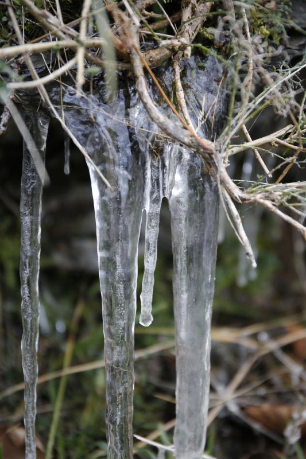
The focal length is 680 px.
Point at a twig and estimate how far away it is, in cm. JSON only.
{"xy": [240, 229], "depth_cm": 50.2}
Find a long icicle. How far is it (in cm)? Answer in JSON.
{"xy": [113, 251], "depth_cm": 54.8}
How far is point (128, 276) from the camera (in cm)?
55.2
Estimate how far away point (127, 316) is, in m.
0.553
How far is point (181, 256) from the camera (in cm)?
56.4
